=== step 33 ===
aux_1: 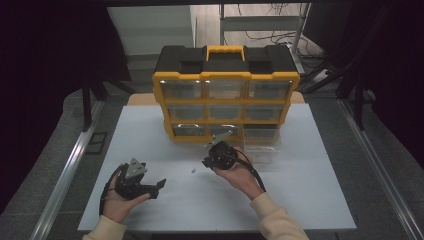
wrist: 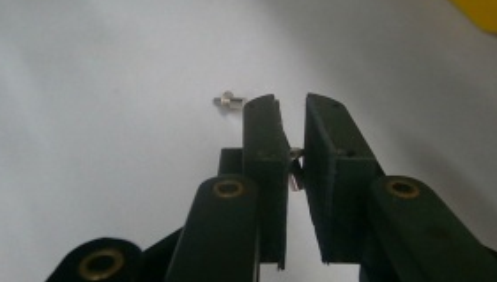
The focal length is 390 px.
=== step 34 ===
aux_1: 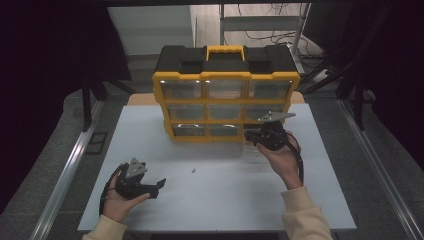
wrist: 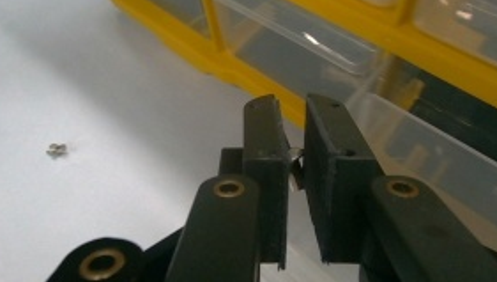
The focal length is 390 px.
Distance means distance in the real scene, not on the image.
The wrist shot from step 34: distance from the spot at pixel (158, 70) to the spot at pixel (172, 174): 0.095 m
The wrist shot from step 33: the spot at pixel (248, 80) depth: 0.175 m
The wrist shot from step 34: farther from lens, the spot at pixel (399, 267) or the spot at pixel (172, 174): The spot at pixel (172, 174)
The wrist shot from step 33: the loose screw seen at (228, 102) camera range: 0.167 m
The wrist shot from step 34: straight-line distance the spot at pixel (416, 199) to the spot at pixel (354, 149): 0.016 m
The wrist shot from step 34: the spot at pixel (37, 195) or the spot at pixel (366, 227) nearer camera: The spot at pixel (366, 227)
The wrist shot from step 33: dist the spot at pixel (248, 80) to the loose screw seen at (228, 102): 0.016 m
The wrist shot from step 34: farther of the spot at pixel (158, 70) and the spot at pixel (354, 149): The spot at pixel (158, 70)
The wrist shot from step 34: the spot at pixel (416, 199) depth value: 0.070 m
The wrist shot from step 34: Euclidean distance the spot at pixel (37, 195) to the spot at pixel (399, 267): 0.260 m
